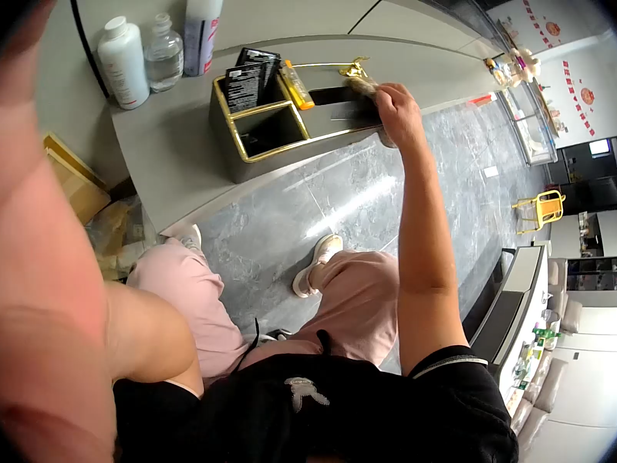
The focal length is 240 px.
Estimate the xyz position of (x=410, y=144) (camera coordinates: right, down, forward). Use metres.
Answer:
(0.140, -0.121, 0.293)

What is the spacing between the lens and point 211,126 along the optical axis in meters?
0.361

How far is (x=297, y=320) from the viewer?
2.709ft

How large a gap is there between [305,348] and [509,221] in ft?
9.284

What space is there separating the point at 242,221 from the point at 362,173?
560 mm

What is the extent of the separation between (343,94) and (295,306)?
0.693 m

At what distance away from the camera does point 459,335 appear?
22.7 centimetres

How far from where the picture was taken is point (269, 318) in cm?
76.8

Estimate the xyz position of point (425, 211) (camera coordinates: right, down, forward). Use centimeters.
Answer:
(16.0, -2.9, 29.9)

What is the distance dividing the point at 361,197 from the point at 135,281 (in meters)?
0.909

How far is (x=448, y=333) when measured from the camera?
0.761 feet

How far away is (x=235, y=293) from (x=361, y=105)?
65.4cm

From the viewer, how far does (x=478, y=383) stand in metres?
0.171

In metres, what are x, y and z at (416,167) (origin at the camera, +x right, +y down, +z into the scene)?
(0.149, -0.090, 0.298)

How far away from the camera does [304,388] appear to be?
0.761 ft

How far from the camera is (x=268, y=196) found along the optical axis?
2.714ft

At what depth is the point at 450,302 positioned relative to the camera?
26.7 cm

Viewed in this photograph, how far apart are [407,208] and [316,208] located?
596 mm
